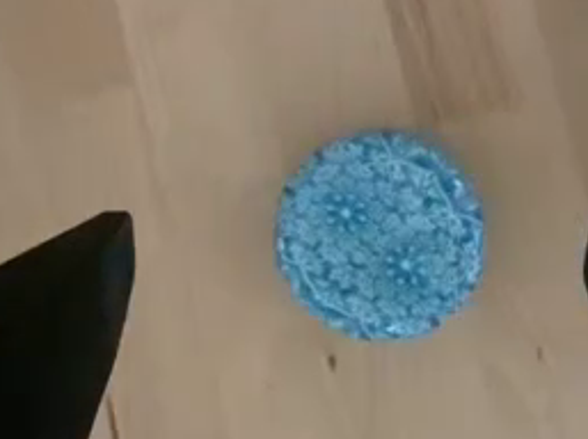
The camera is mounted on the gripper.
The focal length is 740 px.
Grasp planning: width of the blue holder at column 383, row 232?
0.061 m
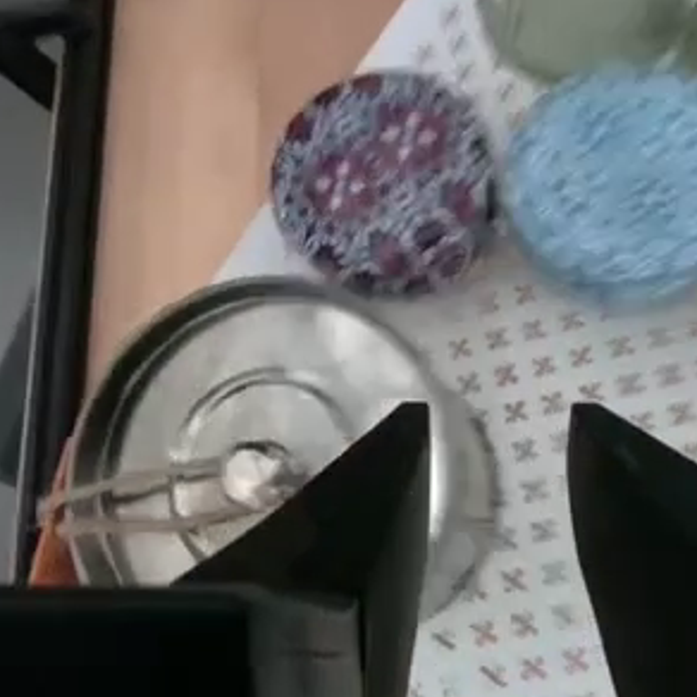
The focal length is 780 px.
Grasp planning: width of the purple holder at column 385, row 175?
0.062 m
